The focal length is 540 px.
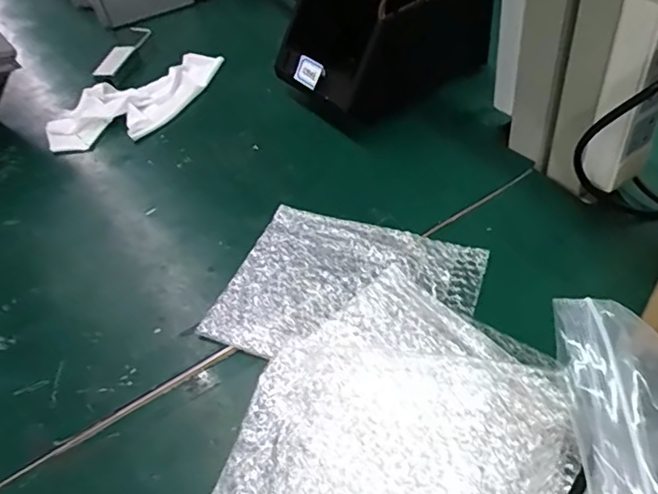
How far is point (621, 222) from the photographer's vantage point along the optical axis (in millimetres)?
502

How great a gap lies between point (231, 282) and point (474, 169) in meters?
0.30

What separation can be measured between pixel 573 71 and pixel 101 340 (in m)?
0.47

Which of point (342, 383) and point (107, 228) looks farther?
point (107, 228)

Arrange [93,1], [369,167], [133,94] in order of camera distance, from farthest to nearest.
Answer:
[93,1]
[133,94]
[369,167]

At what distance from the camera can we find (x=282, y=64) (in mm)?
665

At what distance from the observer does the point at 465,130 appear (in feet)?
2.02

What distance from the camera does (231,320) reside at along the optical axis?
0.47 m

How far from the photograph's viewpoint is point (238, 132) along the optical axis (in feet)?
2.21

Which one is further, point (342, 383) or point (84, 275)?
point (84, 275)

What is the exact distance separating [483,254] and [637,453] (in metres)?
0.27

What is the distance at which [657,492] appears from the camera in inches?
8.27

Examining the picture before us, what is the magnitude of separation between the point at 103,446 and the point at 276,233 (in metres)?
0.23

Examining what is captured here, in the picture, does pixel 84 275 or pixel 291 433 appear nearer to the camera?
pixel 291 433

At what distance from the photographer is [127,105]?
2.310ft

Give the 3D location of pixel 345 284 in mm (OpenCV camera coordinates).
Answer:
(15, 34, 480)

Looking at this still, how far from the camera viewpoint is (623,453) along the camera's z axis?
22.2cm

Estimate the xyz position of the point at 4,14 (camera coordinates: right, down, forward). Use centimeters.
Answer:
(-57.4, -41.2, 101.0)

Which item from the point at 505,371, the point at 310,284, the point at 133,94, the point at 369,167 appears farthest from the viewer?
the point at 133,94

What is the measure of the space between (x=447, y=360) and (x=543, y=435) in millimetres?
84

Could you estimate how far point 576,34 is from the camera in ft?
1.43

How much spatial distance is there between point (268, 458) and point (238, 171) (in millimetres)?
349

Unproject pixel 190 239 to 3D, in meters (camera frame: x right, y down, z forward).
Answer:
(-0.138, -0.007, 0.551)
